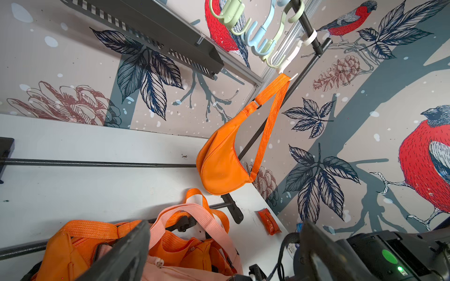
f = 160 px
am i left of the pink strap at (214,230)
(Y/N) N
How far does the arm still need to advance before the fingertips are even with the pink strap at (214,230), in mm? 202 mm
